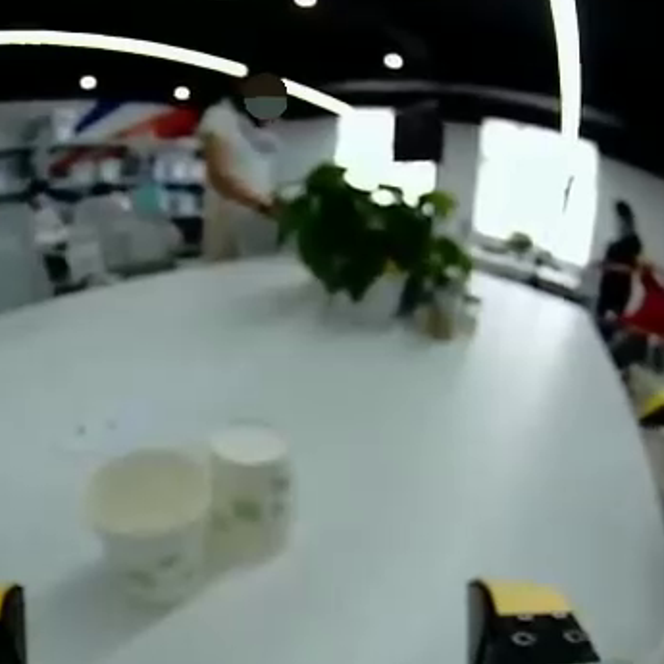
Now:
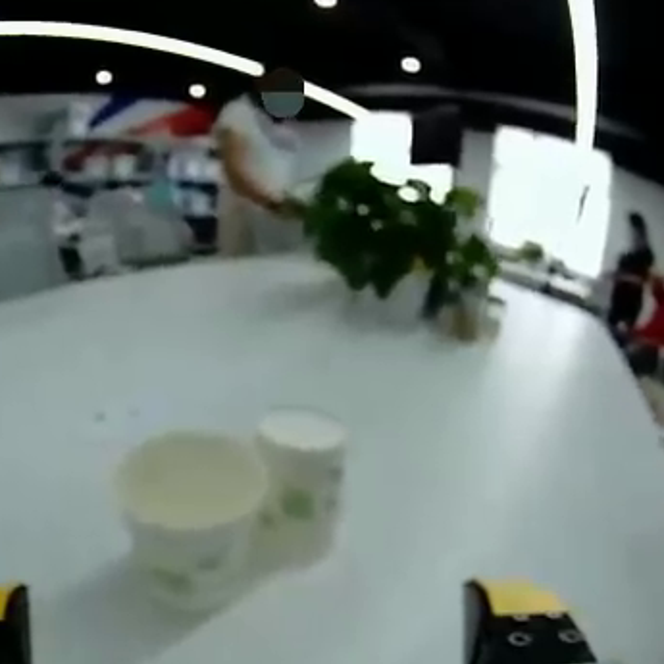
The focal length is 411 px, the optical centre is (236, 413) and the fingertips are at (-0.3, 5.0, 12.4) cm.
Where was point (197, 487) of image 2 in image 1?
[155, 498]
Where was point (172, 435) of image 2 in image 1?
[137, 453]
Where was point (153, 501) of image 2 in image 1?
[118, 512]
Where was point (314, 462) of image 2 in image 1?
[257, 474]
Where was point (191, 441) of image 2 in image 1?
[153, 458]
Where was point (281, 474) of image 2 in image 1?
[226, 485]
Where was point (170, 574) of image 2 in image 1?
[138, 573]
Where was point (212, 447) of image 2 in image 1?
[170, 462]
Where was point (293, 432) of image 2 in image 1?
[240, 447]
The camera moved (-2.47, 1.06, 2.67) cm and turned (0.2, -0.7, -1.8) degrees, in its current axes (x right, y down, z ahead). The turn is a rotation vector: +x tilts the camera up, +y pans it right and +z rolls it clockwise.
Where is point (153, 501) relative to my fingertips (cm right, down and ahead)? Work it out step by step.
Same point in image 1: (118, 512)
Lens distortion: too large to triangulate
Estimated depth ≈ 18.4 cm
Right of the camera = (x − centre x) × depth / focal length = (153 − 236) × 18.4 / 411 = -3.7 cm
Down from the camera = (y − centre y) × depth / focal length = (501 − 413) × 18.4 / 411 = 3.9 cm
Offset = (right, down, depth) − fingertips = (-3.7, 3.9, 18.4) − (-0.3, 5.0, 12.4) = (-3.4, -1.1, 6.0) cm
Would the fingertips close on that exact spot? no
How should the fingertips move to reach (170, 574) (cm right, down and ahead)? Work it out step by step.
Same point in image 1: (138, 573)
Lens distortion: too large to triangulate
Estimated depth ≈ 18.7 cm
Right of the camera ≈ -3.2 cm
Down from the camera ≈ 7.8 cm
Offset = (right, down, depth) − fingertips = (-3.2, 7.8, 18.7) − (-0.3, 5.0, 12.4) = (-2.9, 2.8, 6.3) cm
Would the fingertips close on that exact spot? no
